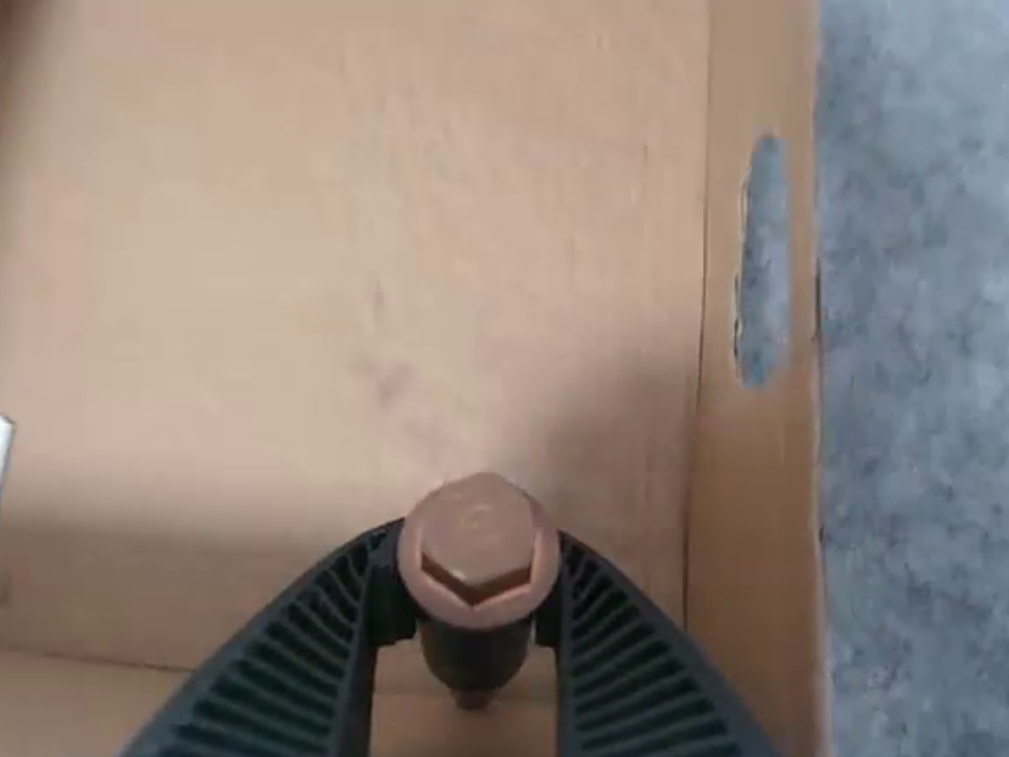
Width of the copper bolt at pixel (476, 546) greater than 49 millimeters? no
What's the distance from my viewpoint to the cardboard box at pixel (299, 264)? around 18.7 centimeters
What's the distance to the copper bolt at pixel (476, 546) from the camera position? around 10.6 centimeters
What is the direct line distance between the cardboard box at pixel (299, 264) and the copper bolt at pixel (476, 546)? around 10.8 centimeters
